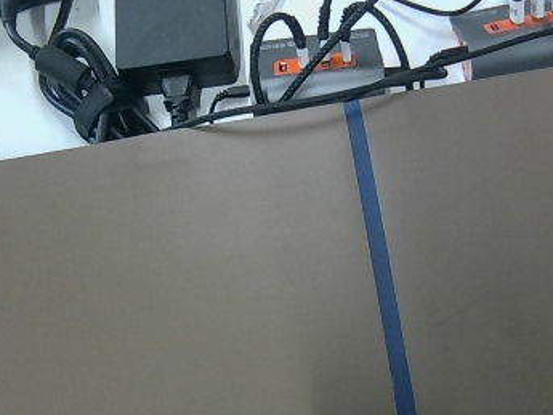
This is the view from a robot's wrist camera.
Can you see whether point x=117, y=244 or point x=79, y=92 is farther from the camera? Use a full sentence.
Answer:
Comparing point x=117, y=244 with point x=79, y=92, the object at greater depth is point x=79, y=92.
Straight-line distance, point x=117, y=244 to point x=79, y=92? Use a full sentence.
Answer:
Between point x=117, y=244 and point x=79, y=92, the distance is 14.8cm.
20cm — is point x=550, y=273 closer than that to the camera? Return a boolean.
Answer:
false
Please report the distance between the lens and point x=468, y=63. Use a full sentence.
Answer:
From the lens, point x=468, y=63 is about 51.0cm away.
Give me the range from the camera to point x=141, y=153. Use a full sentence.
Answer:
The estimated depth of point x=141, y=153 from the camera is 46.1cm.
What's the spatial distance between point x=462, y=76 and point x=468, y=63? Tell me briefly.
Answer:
Straight-line distance, point x=462, y=76 to point x=468, y=63: 1.3cm.
